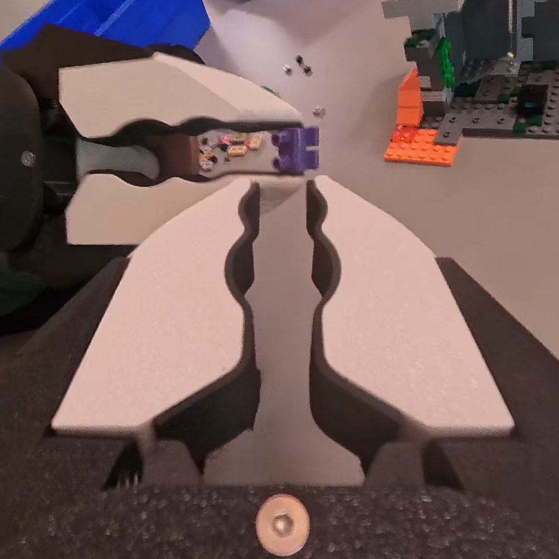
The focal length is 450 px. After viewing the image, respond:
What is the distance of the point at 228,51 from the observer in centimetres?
52.3

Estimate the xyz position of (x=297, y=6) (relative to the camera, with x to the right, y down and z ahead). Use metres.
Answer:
(0.023, -0.356, 0.526)

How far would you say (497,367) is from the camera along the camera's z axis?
0.243ft

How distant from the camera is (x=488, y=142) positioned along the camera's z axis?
0.294 meters

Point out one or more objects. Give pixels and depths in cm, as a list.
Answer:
- purple brick (298,150): 14.1 cm
- grey brick model (505,32): 30.5 cm

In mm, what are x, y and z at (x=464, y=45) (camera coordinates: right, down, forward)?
(146, -187, 325)

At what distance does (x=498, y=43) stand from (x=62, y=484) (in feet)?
1.249

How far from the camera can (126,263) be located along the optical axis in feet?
0.309

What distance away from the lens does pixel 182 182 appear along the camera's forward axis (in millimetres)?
150

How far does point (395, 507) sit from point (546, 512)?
0.064 feet

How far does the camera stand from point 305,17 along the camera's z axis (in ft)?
1.640

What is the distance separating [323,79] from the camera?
409 millimetres

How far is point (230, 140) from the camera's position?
0.398 m

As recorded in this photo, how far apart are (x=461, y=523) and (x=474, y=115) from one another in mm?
312
